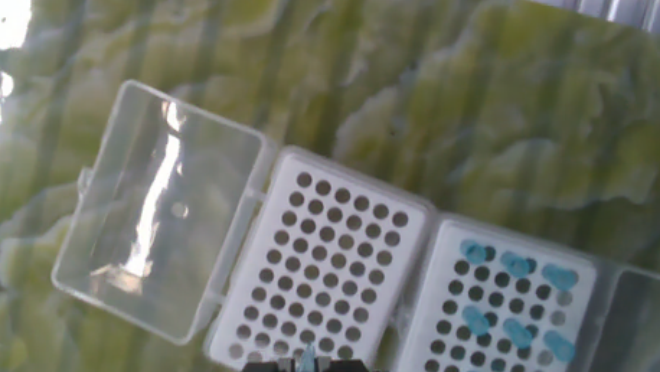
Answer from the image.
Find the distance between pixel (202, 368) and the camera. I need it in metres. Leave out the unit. 0.392
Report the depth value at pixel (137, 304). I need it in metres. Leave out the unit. 0.390
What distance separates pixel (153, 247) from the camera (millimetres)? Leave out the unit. 388
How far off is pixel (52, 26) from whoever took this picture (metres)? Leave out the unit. 0.381
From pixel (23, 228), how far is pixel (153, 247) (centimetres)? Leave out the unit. 7.9
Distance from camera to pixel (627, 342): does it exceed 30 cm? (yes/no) Yes
